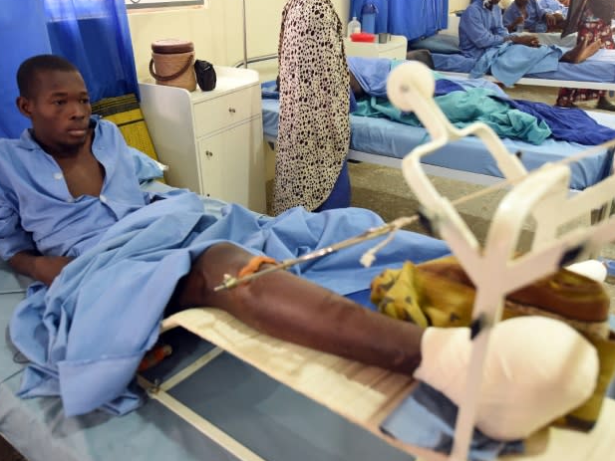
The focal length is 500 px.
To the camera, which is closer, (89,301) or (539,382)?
(539,382)

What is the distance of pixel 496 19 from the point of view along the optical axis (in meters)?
4.66

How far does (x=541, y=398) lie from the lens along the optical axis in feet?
1.90

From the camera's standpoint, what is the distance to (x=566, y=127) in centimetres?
237

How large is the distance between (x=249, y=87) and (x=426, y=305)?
75.8 inches

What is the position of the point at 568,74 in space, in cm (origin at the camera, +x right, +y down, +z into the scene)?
(199, -120, 385)

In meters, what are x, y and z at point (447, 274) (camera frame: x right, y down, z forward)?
(0.24, 0.07, 0.86)

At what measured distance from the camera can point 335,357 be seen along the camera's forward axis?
2.74 feet

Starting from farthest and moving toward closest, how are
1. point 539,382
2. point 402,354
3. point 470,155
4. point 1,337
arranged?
point 470,155 → point 1,337 → point 402,354 → point 539,382

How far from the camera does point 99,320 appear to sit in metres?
1.02

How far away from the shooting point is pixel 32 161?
148 centimetres

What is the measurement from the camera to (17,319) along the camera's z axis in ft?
3.92

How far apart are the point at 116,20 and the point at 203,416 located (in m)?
1.87

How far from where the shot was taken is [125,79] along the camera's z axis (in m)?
2.31

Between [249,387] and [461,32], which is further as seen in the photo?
[461,32]

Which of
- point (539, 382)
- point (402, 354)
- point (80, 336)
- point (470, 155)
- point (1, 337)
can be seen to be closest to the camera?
point (539, 382)

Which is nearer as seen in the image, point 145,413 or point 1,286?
point 145,413

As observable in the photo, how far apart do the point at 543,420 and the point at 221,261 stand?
26.9 inches

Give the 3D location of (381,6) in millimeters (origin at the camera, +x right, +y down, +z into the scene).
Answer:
(612, -1866, 4133)

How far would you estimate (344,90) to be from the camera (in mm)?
2322

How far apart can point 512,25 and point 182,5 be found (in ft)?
13.2

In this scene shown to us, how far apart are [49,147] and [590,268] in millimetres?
1516

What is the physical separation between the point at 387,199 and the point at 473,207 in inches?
19.8
